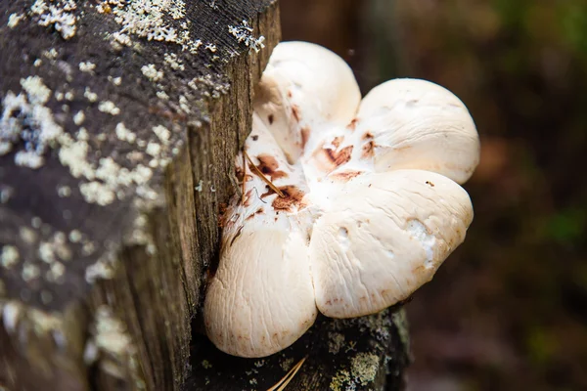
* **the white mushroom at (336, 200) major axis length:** 4.6 in.
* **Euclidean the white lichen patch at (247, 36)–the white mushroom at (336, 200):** 2.5 in.
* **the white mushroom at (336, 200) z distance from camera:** 10.9 in.
